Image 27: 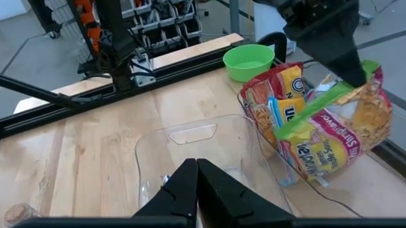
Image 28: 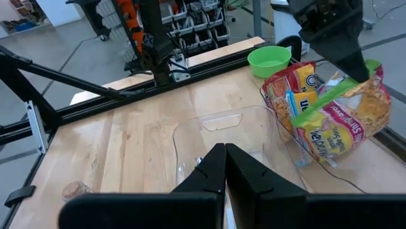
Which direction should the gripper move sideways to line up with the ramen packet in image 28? right
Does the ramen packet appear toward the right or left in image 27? right
